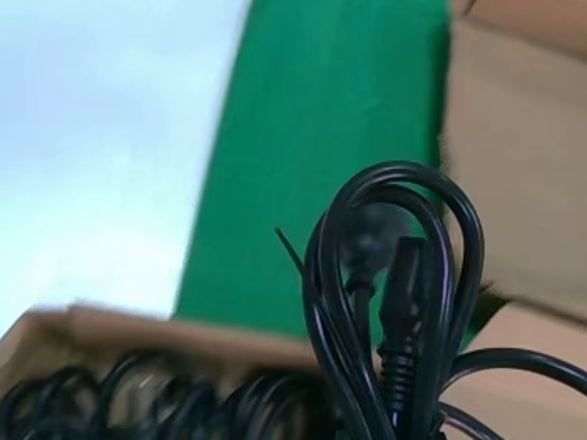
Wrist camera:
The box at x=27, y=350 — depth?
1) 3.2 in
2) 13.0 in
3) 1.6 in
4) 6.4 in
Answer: 2) 13.0 in
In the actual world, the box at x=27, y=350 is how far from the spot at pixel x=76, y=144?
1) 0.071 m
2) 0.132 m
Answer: 2) 0.132 m
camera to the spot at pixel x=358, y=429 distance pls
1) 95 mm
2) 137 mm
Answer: 2) 137 mm
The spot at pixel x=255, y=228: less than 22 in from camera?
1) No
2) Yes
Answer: 2) Yes
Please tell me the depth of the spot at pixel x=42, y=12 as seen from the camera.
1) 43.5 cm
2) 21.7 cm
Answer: 1) 43.5 cm
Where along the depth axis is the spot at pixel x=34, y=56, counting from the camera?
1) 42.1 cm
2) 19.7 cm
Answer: 1) 42.1 cm
